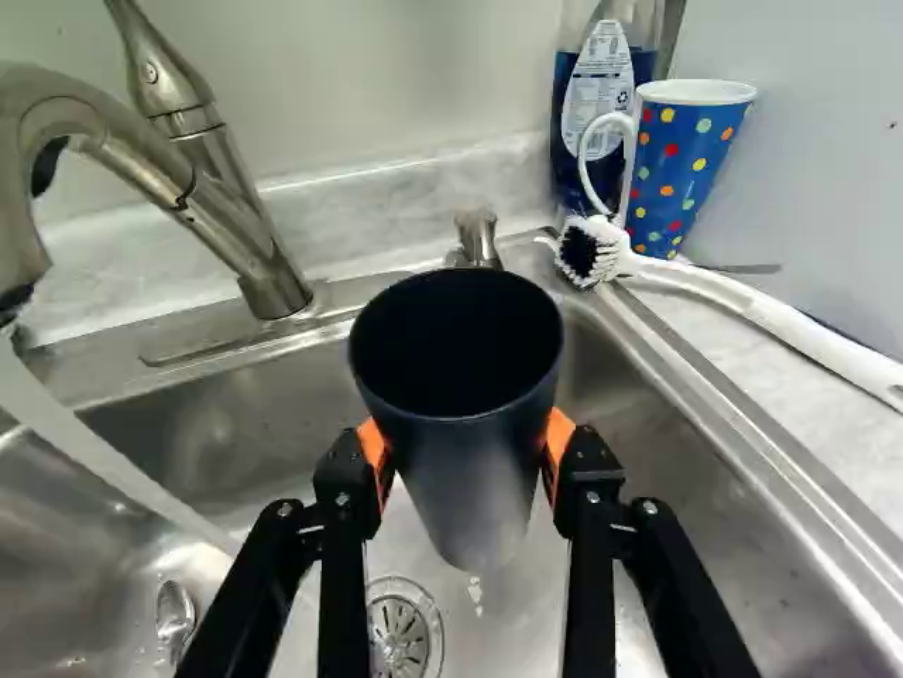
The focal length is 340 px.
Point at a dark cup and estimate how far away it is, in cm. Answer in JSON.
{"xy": [456, 349], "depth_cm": 14.4}
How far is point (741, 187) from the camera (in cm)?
29.0
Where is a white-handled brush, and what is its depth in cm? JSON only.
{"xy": [603, 246], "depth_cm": 29.3}
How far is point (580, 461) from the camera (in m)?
0.125
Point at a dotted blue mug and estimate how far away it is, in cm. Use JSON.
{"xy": [682, 133], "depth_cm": 25.5}
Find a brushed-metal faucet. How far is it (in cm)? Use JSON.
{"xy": [189, 173], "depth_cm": 17.9}
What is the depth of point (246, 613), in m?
0.087
